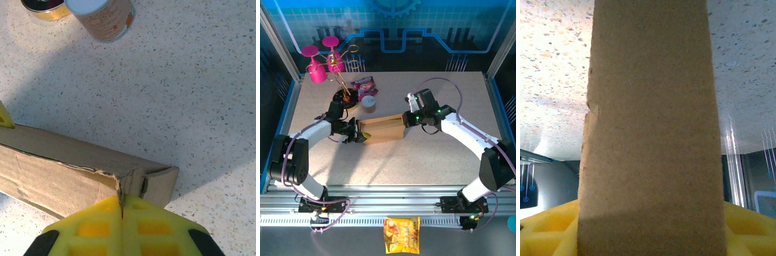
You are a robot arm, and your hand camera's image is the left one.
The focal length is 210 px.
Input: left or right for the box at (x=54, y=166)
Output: left
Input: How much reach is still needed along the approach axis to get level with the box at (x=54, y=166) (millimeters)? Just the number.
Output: 24
